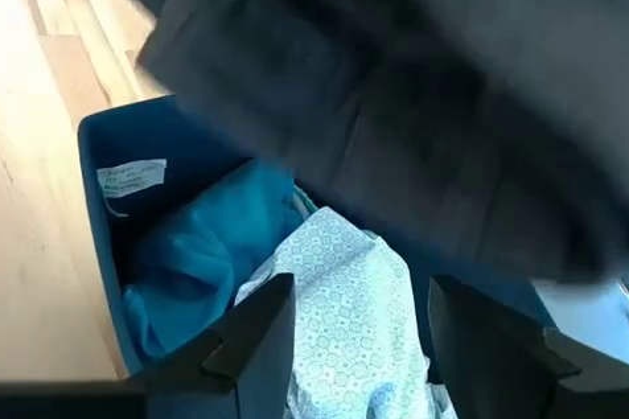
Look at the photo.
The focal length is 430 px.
Tapping the turquoise garment at pixel x=205, y=250 on its right edge sends it which way, away from the centre or toward the centre of the image?
away from the centre
To slide the turquoise garment at pixel x=205, y=250 to the horizontal centre of the photo, which way should it move, right or left?
right
